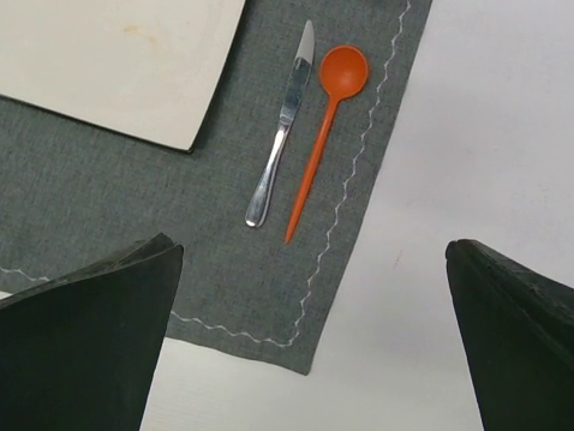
<question>How far off is pixel (x=320, y=414) from pixel (x=320, y=142) (cm)? A rough figure will do.</question>
<answer>24 cm</answer>
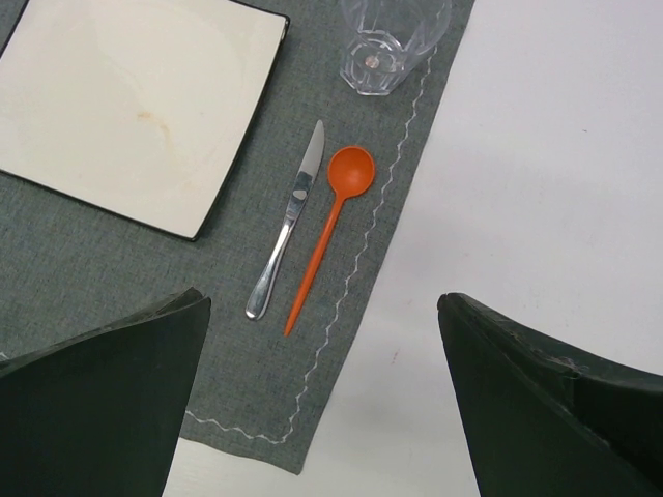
<question>How far off is pixel (x=206, y=342) from pixel (x=87, y=416) (cm)? A rough figure will do.</question>
<answer>28 cm</answer>
